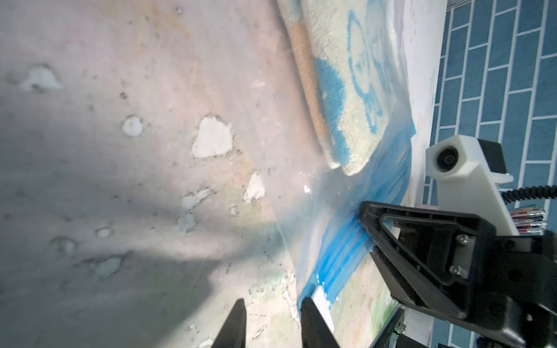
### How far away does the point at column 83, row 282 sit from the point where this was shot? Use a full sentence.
From where the picture was taken, the point at column 83, row 282 is about 6.3cm away.

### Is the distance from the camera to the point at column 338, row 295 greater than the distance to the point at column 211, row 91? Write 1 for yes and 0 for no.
1

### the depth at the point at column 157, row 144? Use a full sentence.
In this image, the depth of the point at column 157, row 144 is roughly 7.9cm.

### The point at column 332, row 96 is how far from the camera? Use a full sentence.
The range from the camera to the point at column 332, row 96 is 14.3cm.

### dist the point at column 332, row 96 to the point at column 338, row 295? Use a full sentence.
The estimated distance from the point at column 338, row 295 to the point at column 332, row 96 is 18.1cm.

